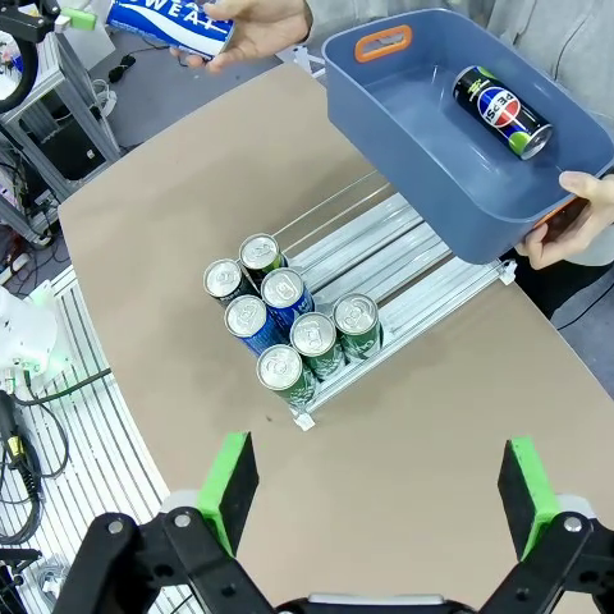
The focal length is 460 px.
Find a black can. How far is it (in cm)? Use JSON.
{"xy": [480, 92], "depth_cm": 45.3}
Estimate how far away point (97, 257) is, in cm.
73.4
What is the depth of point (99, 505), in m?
0.707
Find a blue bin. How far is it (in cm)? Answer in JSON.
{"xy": [392, 67], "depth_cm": 49.4}
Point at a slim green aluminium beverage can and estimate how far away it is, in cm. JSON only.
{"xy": [354, 310], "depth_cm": 52.0}
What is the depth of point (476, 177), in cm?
47.5
